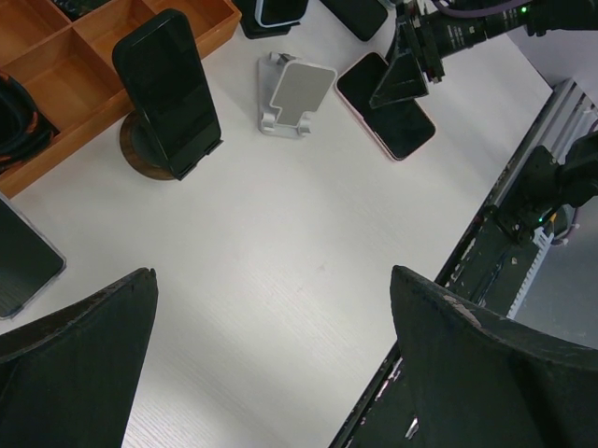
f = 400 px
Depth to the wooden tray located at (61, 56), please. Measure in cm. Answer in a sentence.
The camera is separated from the wooden tray located at (61, 56) by 42.2 cm.
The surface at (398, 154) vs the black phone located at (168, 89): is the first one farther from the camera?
Yes
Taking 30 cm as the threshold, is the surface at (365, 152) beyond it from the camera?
Yes
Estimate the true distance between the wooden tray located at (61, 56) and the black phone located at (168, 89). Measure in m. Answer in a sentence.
The 3D distance between the wooden tray located at (61, 56) and the black phone located at (168, 89) comes to 0.175 m.
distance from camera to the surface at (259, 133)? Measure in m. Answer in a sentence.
The range from the camera to the surface at (259, 133) is 0.516 m.
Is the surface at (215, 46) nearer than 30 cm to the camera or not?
No
